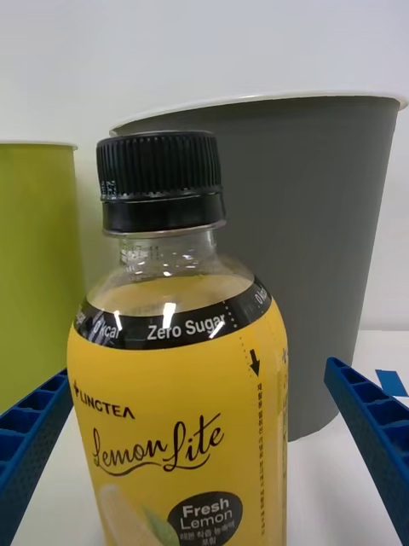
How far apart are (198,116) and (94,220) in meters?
0.281

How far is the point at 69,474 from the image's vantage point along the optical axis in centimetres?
23.3

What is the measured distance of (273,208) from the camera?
18.1cm

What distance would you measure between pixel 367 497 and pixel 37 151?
0.337 m

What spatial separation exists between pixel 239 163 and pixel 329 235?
0.069 metres

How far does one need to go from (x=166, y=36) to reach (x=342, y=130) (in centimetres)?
25.1

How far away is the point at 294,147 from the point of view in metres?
0.167

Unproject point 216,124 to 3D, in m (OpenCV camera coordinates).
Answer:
(0.006, -0.073, 0.164)

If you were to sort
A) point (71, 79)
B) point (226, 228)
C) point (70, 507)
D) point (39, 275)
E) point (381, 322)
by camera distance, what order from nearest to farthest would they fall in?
point (226, 228)
point (70, 507)
point (39, 275)
point (71, 79)
point (381, 322)

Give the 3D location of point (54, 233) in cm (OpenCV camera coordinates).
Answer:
(-13.3, -3.6, 29.6)

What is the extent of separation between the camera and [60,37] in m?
0.344

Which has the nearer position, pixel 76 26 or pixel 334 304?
pixel 334 304

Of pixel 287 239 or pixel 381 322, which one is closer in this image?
pixel 287 239

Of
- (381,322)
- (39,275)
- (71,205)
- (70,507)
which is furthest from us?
(381,322)

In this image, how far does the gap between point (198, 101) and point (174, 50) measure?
52 millimetres

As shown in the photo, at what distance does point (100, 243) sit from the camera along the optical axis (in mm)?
422

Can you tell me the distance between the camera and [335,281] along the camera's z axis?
20.9 cm

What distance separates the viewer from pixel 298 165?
0.563 ft

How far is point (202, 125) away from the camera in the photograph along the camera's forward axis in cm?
16.7

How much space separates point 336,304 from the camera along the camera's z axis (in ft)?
0.714

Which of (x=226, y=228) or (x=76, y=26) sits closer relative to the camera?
(x=226, y=228)

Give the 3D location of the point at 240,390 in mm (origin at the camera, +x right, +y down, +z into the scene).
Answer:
(8, 26, 76)

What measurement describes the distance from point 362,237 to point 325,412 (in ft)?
0.446
